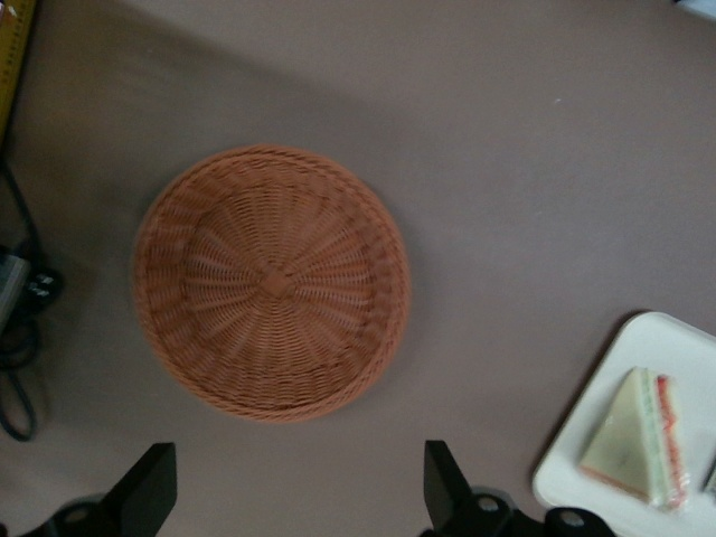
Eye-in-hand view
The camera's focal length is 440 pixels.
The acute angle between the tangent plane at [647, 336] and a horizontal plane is 4 deg.
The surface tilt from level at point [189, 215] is 54 deg.
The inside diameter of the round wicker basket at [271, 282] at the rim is 27.4 cm.
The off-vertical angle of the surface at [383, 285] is 33 deg.
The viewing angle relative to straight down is 9 deg.
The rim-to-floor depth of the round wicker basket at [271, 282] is 4.2 cm.
